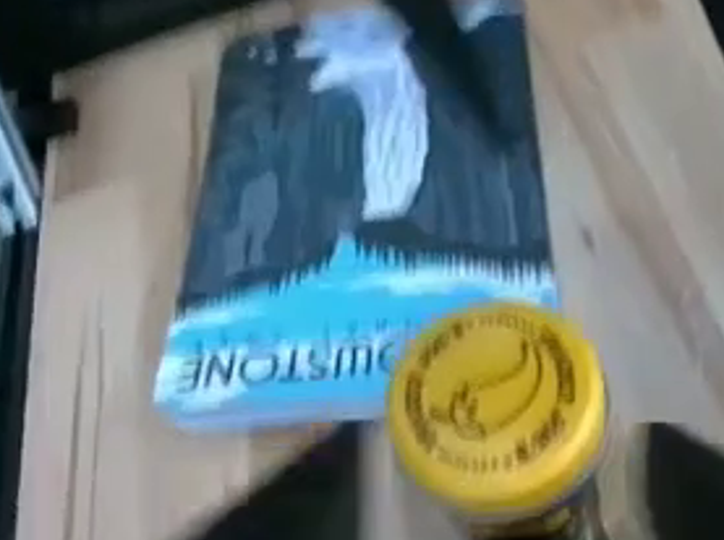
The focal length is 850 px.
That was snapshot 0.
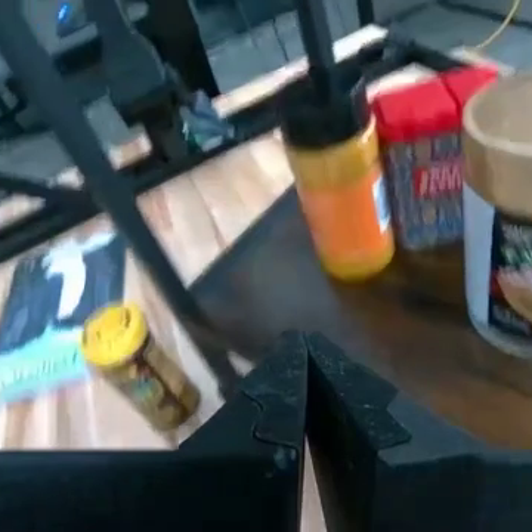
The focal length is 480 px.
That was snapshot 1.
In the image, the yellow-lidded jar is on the left.
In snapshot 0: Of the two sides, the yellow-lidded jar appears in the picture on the right.
